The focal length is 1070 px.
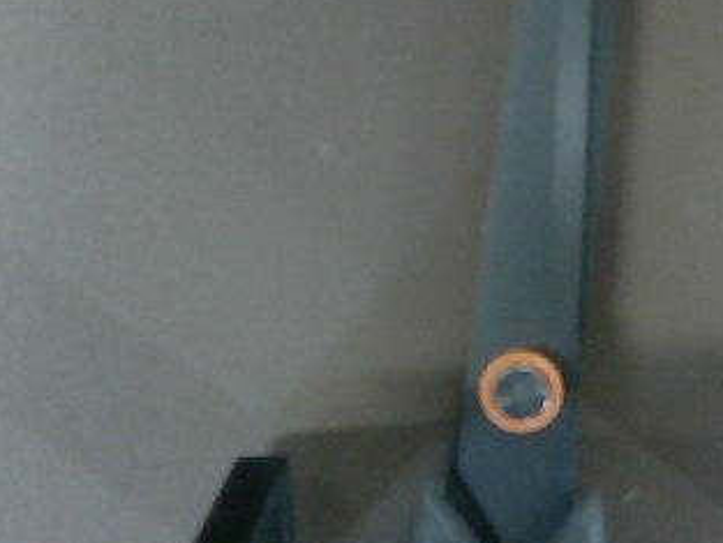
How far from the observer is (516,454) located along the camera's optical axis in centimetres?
13.6

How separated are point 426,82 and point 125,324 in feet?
0.169

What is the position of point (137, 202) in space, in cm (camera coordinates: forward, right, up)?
(14.4, -2.9, 0.9)

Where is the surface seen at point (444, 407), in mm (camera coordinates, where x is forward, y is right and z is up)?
(143, 11, -18)

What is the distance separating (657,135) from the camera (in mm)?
131

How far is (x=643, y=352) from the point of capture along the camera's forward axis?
136 mm

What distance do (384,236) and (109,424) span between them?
4.6cm

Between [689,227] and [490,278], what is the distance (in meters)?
0.026

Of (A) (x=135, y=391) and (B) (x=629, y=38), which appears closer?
(B) (x=629, y=38)

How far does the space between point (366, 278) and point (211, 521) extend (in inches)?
1.39

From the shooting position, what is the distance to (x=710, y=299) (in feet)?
0.438

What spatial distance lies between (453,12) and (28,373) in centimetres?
7.5

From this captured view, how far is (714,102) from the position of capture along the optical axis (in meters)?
0.129

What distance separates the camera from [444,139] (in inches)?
5.33

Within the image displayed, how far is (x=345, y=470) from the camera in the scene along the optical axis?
5.77 inches

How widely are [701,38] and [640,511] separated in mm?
62

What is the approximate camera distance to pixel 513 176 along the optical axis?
13.3 cm

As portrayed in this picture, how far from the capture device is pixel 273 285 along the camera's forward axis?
143 mm

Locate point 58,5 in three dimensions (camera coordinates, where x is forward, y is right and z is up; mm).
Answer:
(140, -39, 34)
